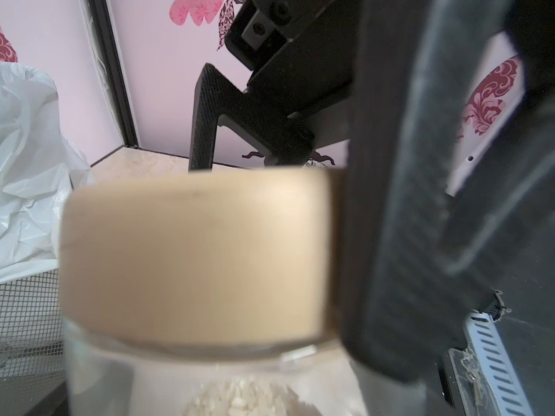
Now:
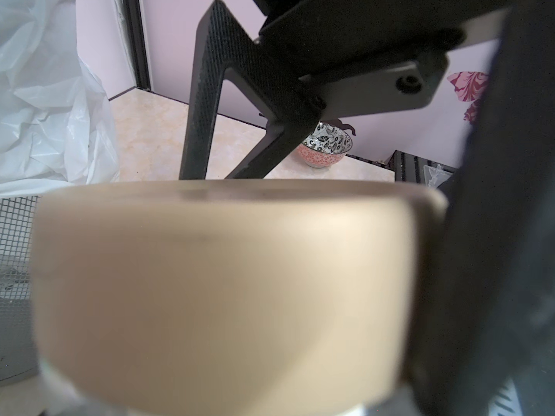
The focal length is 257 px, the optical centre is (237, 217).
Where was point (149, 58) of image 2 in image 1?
[135, 119]
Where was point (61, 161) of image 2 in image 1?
[49, 240]
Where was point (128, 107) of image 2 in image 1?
[117, 166]
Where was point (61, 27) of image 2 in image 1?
[44, 125]
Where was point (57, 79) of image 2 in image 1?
[42, 169]
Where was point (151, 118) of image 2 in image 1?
[139, 174]
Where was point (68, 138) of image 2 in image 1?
[55, 219]
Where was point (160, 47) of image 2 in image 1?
[144, 108]
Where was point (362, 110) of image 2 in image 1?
moved
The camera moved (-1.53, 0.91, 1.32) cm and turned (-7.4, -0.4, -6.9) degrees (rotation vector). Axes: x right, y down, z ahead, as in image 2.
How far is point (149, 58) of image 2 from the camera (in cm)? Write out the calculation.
Same point in image 1: (135, 119)
Lens distortion: small, but non-square pixels can throw off triangulation
Depth ~ 74.8 cm
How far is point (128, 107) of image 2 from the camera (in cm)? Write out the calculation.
Same point in image 1: (117, 166)
Lens distortion: small, but non-square pixels can throw off triangulation
Depth ~ 64.3 cm
